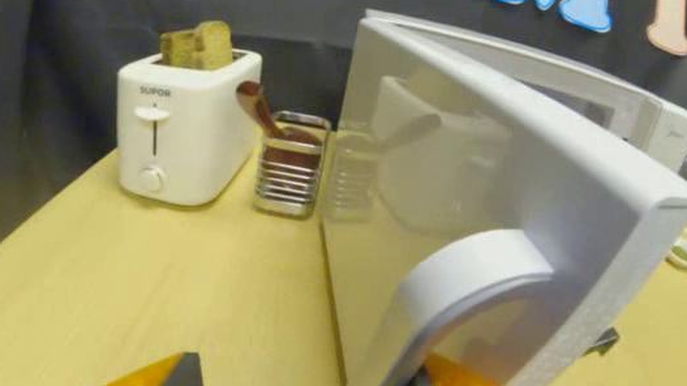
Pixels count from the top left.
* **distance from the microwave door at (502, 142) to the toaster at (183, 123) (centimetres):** 37.2
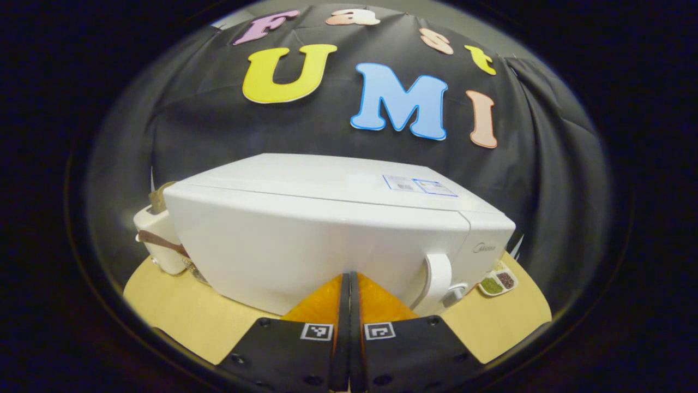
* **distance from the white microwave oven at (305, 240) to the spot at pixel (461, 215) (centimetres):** 14.3
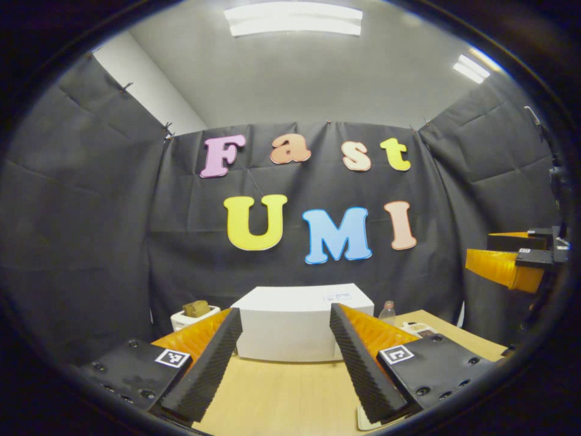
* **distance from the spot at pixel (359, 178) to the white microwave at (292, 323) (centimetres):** 94.8
